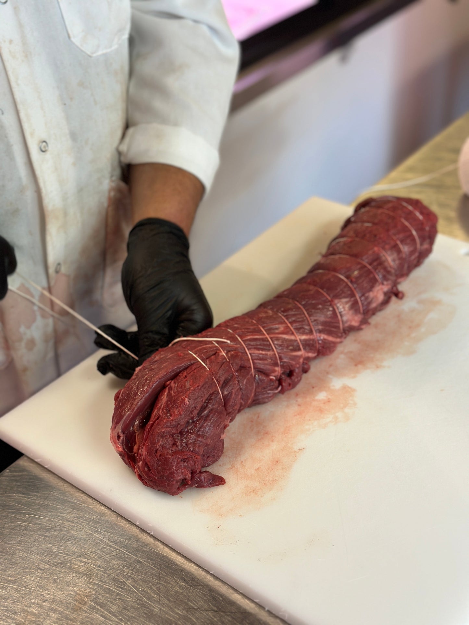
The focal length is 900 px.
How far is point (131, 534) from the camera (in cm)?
86.0
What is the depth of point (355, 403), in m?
0.97
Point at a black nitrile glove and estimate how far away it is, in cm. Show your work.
Position in the image: (155, 296)
Endpoints: (128, 377), (174, 223)
Size in the image = sqrt((174 - 128)^2 + (377 - 223)^2) = 161 px
True size: about 18.1 cm
Depth = focal length * true size / size in the image = 900 * 18.1 / 161 = 101.2 cm
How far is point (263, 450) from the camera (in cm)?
92.2
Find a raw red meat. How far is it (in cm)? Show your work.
Position in the image: (263, 347)
Endpoints: (126, 462), (428, 209)
Size in the image = sqrt((428 - 126)^2 + (462 - 209)^2) = 394 px
True size: about 42.5 cm
Depth = focal length * true size / size in the image = 900 * 42.5 / 394 = 97.1 cm
